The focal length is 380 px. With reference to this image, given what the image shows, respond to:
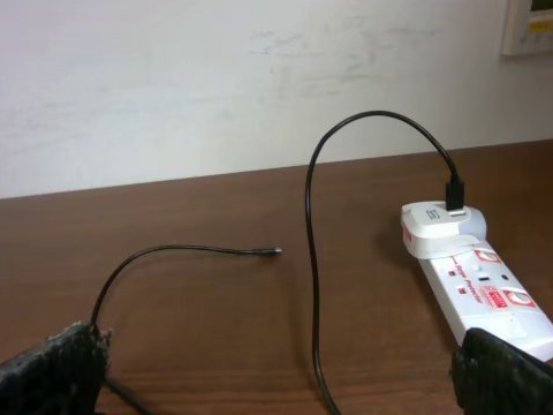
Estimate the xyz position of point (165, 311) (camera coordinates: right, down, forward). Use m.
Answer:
(-0.106, 0.100, 0.360)

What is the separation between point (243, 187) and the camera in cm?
58.0

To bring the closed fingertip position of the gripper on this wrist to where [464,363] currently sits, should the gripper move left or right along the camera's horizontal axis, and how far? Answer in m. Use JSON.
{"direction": "right", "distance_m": 0.045}

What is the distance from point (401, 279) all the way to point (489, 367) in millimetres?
289

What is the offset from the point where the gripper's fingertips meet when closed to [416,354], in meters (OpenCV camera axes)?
(0.106, 0.078, 0.189)

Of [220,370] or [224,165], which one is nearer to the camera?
[220,370]

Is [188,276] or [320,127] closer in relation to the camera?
[188,276]

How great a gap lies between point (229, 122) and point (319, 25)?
0.194 m

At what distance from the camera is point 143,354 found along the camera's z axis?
31.7 cm

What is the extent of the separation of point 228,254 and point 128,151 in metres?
0.300

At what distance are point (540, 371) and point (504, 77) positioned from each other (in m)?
0.619

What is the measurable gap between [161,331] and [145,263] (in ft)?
0.386

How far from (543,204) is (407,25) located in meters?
0.301

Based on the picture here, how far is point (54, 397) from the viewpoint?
0.078 metres

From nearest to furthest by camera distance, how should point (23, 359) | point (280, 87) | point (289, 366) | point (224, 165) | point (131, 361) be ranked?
point (23, 359) → point (289, 366) → point (131, 361) → point (280, 87) → point (224, 165)

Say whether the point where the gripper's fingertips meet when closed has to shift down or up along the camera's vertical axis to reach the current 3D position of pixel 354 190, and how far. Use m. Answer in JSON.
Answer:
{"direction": "up", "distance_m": 0.058}

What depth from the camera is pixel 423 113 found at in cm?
58.6

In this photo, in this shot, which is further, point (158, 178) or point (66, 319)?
point (158, 178)

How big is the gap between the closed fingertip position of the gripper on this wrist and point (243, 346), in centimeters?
23.3

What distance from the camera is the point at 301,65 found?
1.810 ft

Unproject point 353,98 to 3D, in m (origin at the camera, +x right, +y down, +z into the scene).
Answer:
(0.119, -0.168, 0.575)

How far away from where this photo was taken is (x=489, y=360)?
3.19 inches

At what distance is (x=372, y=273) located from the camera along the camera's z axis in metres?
0.369

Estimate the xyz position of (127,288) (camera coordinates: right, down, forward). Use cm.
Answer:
(-15.8, 8.6, 39.8)

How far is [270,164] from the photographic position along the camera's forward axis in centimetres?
62.6

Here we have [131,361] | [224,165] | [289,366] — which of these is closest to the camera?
[289,366]

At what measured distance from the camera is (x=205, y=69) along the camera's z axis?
554mm
